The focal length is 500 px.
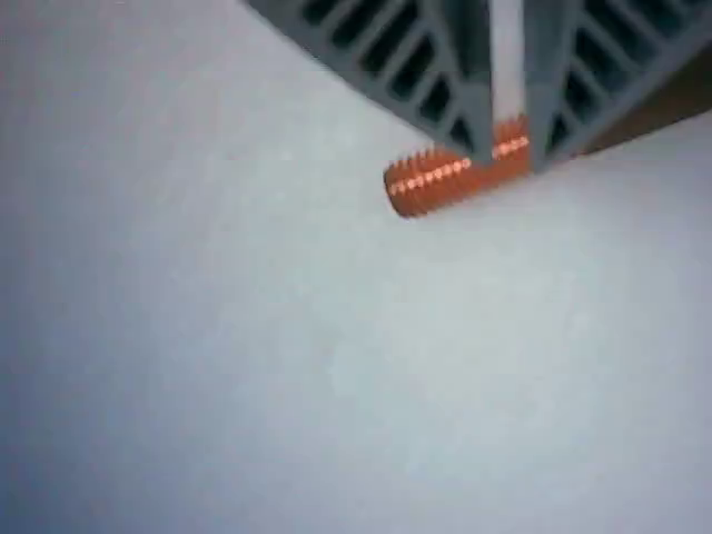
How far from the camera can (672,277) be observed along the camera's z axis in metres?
0.176

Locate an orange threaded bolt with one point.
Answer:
(444, 179)

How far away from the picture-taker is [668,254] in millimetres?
179

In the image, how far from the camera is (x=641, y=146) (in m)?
0.198

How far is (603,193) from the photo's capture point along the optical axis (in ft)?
0.626

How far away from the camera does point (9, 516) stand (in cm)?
15.4

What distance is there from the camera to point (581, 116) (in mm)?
79
